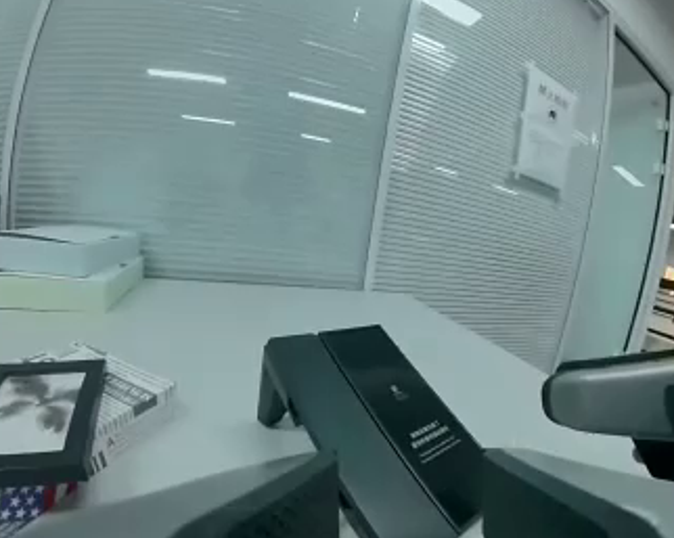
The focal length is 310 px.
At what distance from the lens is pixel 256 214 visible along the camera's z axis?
0.88 metres

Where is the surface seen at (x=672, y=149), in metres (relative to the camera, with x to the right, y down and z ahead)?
(2.199, -0.907, 1.358)

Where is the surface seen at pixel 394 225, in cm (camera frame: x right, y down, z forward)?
(17.7, -14.0, 98.3)

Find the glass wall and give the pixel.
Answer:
[218,86]

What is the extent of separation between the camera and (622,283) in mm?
1465

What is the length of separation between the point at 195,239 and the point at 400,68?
0.78 meters

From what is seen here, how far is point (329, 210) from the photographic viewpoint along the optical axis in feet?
3.03

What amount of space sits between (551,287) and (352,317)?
1084mm

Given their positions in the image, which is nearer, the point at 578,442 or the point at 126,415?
the point at 126,415

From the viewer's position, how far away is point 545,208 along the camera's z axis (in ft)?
3.72

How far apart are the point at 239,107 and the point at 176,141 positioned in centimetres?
18.3

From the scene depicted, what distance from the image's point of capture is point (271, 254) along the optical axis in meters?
0.90

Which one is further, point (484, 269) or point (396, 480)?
point (484, 269)

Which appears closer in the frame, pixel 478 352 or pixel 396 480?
pixel 396 480

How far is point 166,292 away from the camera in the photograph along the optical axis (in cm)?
71.2

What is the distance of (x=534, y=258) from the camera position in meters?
1.17

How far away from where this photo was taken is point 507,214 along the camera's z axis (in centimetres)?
109.2

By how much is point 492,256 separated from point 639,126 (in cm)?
152.5
